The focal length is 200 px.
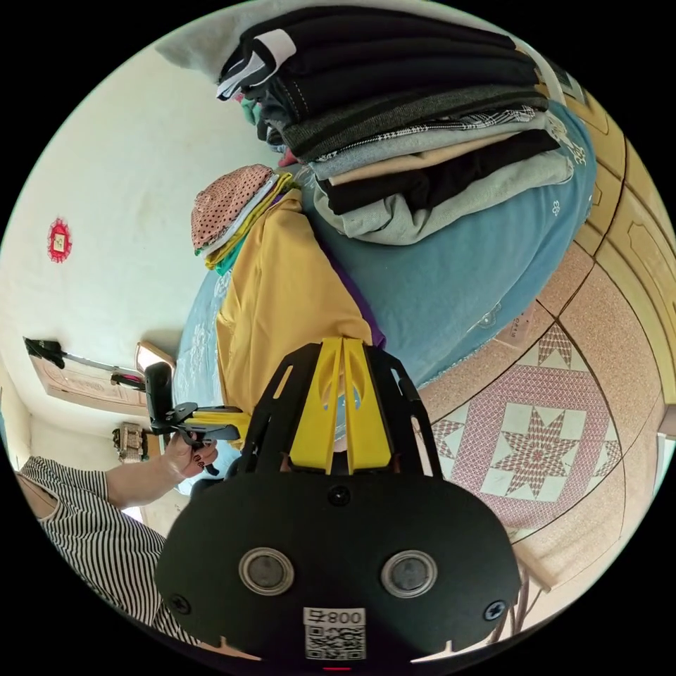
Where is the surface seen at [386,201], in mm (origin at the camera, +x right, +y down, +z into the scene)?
(49, -137, 158)

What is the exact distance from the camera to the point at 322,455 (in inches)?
2.41

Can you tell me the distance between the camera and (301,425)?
71 mm

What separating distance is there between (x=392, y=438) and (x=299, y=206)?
36.8cm

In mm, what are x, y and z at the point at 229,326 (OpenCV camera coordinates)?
(-209, -36, 357)

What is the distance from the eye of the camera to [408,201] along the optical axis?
0.499ft

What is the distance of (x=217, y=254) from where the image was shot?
410 millimetres

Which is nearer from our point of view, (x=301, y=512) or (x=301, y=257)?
(x=301, y=512)

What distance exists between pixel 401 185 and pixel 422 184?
0.066ft

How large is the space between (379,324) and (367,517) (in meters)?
0.187

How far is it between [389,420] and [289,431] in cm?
3.8

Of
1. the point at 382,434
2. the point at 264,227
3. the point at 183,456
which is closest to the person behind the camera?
the point at 382,434

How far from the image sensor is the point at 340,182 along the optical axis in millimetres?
133

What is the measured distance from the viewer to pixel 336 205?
5.73 inches

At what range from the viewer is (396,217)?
163mm

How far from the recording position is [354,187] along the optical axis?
13.4 centimetres

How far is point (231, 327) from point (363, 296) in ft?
0.902

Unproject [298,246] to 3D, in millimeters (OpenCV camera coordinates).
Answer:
(-45, -116, 214)

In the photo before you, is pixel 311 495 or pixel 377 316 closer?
pixel 311 495

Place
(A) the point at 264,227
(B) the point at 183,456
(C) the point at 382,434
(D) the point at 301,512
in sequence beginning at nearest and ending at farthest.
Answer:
(D) the point at 301,512
(C) the point at 382,434
(B) the point at 183,456
(A) the point at 264,227

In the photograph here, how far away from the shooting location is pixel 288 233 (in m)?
0.229

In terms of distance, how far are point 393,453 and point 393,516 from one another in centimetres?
2.4
